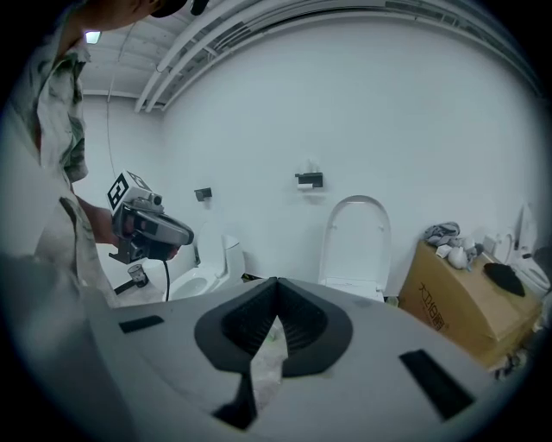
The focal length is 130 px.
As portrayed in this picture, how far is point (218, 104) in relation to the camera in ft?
3.325

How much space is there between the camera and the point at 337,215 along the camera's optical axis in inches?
27.56

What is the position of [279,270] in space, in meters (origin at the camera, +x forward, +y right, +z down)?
(1.259, 0.022, 0.539)

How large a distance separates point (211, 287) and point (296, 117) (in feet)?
4.597

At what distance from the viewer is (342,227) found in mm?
696

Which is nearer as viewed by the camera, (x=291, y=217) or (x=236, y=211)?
(x=291, y=217)

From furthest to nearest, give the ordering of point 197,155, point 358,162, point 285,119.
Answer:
point 197,155 → point 285,119 → point 358,162

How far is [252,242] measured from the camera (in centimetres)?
129.2

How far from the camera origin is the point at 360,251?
0.670 meters

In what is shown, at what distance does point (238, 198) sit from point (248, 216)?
7.88 inches

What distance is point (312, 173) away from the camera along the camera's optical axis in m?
0.816

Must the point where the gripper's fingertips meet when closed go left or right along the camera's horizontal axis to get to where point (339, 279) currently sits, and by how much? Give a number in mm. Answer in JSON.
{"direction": "right", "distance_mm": 388}

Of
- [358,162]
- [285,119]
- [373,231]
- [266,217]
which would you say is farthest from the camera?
[266,217]

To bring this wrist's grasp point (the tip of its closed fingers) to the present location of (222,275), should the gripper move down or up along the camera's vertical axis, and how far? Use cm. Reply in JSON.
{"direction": "down", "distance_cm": 43.5}

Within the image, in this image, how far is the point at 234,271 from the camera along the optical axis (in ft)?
3.447

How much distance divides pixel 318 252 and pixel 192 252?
1.520 meters

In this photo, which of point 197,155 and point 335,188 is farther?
point 197,155

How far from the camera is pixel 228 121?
3.358 feet

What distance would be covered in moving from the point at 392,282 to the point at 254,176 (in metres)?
1.508

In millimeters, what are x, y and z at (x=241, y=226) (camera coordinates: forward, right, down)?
(1295, -372, 96)

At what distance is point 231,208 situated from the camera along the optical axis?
127.8cm

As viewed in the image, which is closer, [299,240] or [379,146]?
[379,146]

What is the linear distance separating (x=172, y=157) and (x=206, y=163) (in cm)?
86.9

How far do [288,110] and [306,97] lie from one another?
0.170 meters

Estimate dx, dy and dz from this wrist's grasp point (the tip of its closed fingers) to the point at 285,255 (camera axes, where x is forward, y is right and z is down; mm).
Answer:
(1075, 75, 307)

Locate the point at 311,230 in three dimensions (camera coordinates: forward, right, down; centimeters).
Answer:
(101.2, 27.0, 10.9)

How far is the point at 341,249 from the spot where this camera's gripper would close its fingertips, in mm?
728
